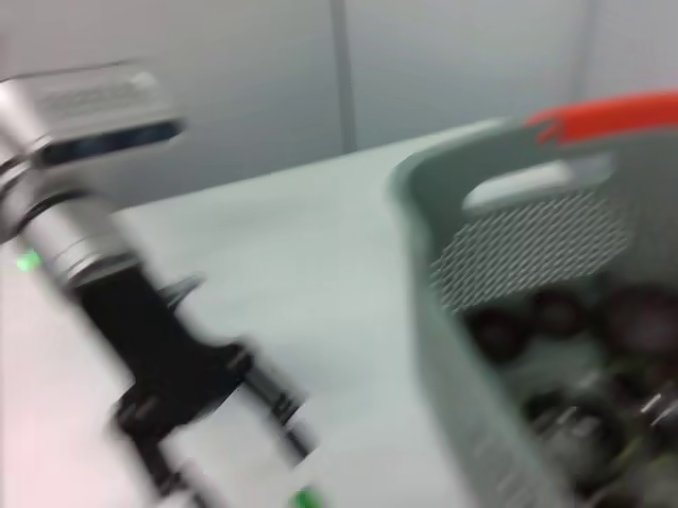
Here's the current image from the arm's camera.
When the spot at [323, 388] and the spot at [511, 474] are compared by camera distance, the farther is the spot at [323, 388].
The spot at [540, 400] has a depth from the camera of 48 centimeters.
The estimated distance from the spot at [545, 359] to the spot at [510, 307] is 5 centimeters.
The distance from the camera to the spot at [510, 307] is 54 centimeters.
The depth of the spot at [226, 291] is 59 centimeters.
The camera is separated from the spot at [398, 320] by 55 centimeters.
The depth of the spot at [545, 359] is 51 centimeters.
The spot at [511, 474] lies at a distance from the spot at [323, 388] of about 20 centimeters.
